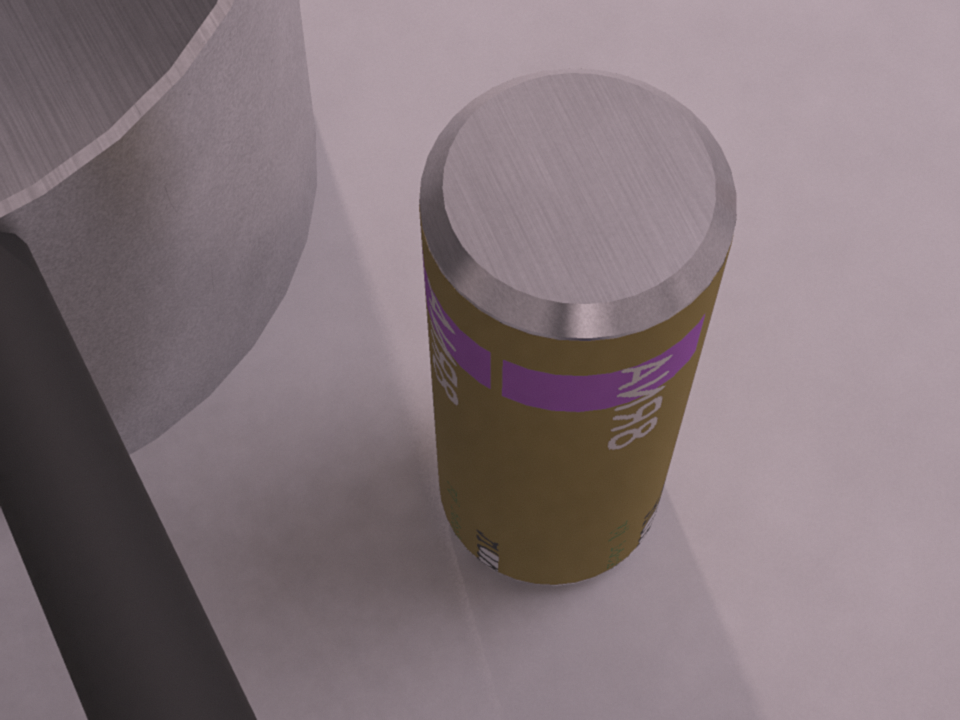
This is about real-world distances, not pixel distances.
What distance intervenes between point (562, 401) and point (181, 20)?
0.217m

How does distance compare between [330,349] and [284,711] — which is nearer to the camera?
[284,711]

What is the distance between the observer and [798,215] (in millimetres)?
408

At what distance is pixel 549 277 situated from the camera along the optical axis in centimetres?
24.7

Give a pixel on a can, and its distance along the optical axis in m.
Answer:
(567, 312), 0.245 m

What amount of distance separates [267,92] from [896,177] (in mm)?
177

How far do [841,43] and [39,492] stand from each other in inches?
11.00

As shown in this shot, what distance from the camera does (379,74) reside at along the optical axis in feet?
1.408

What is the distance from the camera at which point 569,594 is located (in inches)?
14.27

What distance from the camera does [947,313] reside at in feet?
1.297

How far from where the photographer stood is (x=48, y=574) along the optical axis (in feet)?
0.768

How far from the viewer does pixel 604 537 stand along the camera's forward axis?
13.21 inches

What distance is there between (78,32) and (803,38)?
0.203 meters

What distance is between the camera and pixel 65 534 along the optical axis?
0.235 meters

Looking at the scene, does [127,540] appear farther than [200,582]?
No

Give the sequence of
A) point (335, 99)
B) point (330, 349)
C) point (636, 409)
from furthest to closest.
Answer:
point (335, 99)
point (330, 349)
point (636, 409)

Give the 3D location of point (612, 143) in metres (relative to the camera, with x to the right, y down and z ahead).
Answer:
(0.022, -0.036, 0.258)

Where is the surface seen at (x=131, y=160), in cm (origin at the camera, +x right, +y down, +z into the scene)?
(-6.5, -3.7, 28.9)
